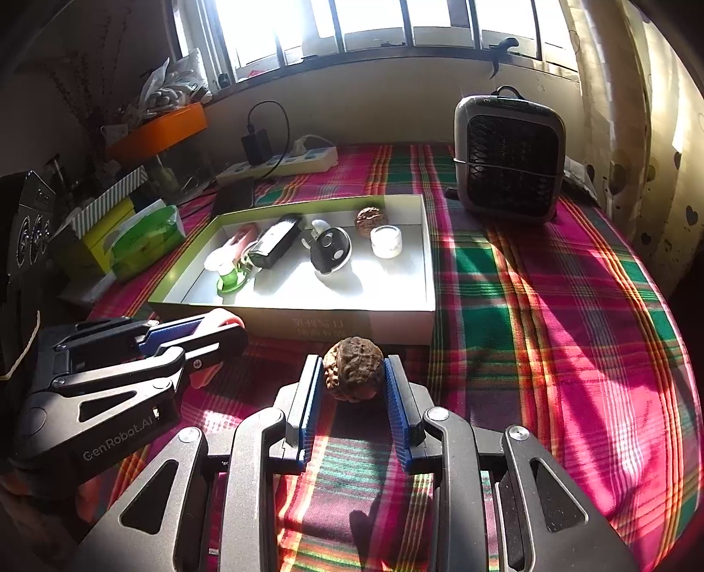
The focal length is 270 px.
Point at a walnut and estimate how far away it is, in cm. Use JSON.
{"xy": [353, 374], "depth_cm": 10.6}
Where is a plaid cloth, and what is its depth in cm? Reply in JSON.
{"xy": [550, 308], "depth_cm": 17.0}
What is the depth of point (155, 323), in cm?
13.2
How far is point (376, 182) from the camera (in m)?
0.361
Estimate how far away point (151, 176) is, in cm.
45.7
